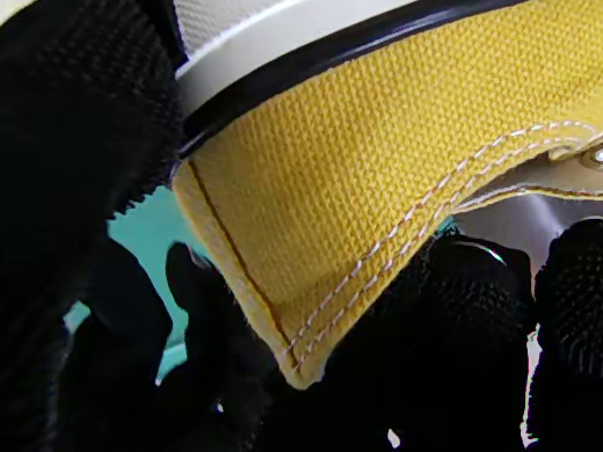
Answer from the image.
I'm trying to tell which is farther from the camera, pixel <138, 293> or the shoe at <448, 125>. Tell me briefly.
Measured from the camera, the farther of pixel <138, 293> and the shoe at <448, 125> is pixel <138, 293>.
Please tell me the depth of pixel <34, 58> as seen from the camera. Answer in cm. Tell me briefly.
The distance between the lens and pixel <34, 58> is 7.6 cm.
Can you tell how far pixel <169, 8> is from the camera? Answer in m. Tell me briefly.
The distance between the lens and pixel <169, 8> is 0.091 m.
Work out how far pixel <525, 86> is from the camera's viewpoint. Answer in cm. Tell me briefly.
In this image, the depth of pixel <525, 86> is roughly 9.5 cm.
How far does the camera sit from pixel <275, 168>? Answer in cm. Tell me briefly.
Pixel <275, 168> lies at roughly 9.3 cm from the camera.
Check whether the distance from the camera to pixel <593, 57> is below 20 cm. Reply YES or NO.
YES
